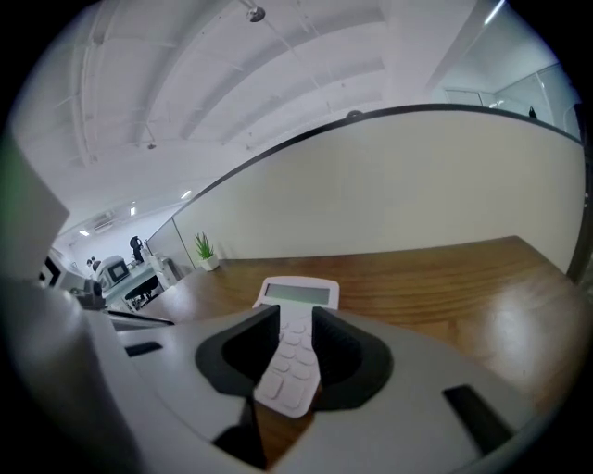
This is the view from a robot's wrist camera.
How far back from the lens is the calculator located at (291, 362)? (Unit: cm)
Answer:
10.7 cm
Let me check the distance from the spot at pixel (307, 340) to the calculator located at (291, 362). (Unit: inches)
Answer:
1.1 in
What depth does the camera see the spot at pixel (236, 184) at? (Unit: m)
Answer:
0.345 m
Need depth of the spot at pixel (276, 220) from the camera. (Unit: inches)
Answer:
13.2 in
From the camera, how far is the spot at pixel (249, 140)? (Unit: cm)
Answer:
368.5 cm
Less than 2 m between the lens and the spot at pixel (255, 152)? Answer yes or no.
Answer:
no
